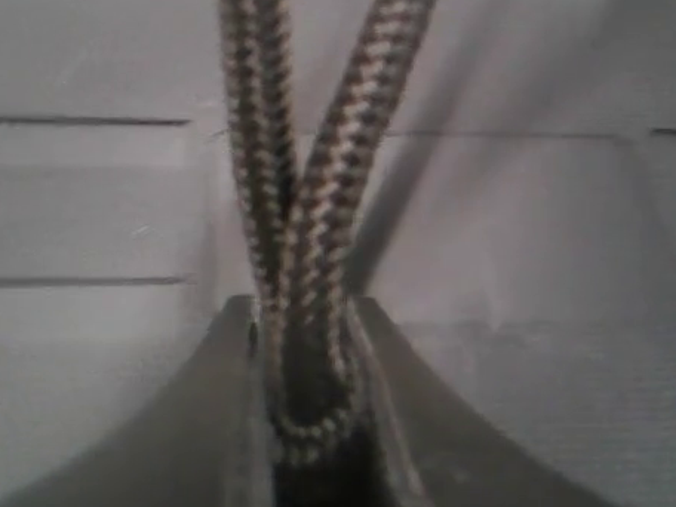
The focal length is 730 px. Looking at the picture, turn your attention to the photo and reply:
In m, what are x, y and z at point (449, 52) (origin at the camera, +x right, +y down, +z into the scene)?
(0.028, -0.051, 0.182)

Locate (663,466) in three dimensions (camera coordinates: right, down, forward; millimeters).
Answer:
(60, 39, 142)

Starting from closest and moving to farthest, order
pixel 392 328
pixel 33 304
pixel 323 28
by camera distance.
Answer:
pixel 392 328
pixel 33 304
pixel 323 28

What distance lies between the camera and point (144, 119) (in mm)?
161

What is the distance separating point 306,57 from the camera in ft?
0.576

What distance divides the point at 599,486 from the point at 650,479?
0.010 meters

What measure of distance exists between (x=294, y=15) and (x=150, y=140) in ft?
0.169

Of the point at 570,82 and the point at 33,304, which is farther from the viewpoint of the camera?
the point at 570,82

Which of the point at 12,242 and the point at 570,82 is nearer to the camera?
the point at 12,242

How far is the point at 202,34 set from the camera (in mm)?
175

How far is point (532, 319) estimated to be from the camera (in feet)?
0.498

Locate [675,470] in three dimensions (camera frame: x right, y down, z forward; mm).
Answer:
(62, 40, 142)

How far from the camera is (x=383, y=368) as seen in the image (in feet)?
0.302

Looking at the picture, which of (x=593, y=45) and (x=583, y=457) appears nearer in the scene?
(x=583, y=457)

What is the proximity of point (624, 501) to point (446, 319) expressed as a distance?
44 mm

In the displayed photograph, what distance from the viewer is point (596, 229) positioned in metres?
0.164

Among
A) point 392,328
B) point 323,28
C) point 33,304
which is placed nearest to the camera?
point 392,328

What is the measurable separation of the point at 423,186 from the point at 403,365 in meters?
0.076

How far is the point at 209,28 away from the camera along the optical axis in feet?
0.577

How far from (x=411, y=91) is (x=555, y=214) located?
4.4 centimetres

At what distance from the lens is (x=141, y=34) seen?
172 millimetres

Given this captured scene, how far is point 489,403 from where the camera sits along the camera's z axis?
143 mm

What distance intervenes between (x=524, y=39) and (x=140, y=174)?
104 millimetres
